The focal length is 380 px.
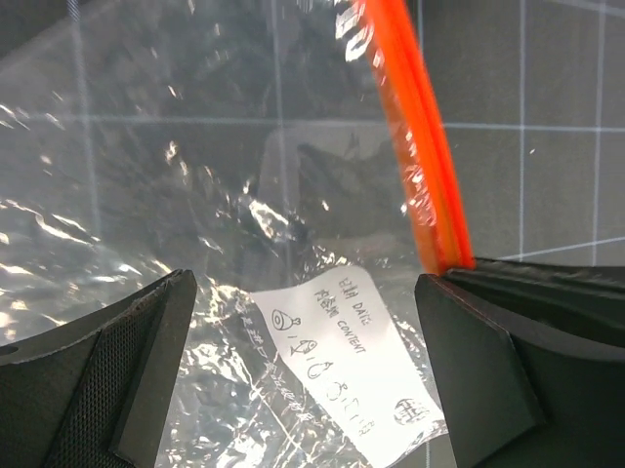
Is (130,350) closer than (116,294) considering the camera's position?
Yes

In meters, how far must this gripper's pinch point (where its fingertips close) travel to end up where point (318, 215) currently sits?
0.103

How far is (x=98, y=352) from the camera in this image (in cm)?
8.2

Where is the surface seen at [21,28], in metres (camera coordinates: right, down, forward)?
(-0.137, -0.097, 0.178)

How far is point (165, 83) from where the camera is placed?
0.672ft

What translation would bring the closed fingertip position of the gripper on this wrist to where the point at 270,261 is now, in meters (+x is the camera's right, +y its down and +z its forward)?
(-0.023, -0.002, 0.087)

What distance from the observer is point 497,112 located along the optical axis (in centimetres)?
30.4

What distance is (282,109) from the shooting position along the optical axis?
0.762ft

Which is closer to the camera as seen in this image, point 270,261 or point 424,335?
point 424,335

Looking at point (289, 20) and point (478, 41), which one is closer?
point (289, 20)

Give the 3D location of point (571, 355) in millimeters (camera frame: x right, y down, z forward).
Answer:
(43, 20, 64)

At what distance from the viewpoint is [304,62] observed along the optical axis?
0.235 metres

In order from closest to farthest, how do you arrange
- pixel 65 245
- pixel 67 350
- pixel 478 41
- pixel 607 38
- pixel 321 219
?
pixel 67 350 → pixel 65 245 → pixel 321 219 → pixel 478 41 → pixel 607 38

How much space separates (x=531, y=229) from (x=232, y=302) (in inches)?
10.37

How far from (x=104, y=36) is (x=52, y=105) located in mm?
44

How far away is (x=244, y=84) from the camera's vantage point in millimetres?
222

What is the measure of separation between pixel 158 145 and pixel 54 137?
0.048 metres

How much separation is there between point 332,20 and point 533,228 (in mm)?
241

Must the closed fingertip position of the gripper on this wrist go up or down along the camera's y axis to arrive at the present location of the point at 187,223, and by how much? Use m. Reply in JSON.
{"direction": "up", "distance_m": 0.025}

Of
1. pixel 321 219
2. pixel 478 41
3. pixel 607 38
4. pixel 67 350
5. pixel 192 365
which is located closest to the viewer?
pixel 67 350

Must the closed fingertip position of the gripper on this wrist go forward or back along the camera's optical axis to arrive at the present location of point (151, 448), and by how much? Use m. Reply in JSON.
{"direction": "back", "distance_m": 0.041}

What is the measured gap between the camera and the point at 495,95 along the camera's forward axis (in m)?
0.302

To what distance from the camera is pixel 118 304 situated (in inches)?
4.37

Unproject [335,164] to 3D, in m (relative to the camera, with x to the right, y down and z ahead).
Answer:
(0.014, -0.047, 0.250)

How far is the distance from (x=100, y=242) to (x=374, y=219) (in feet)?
0.550

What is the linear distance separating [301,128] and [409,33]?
0.128 meters

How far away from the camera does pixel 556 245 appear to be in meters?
0.347
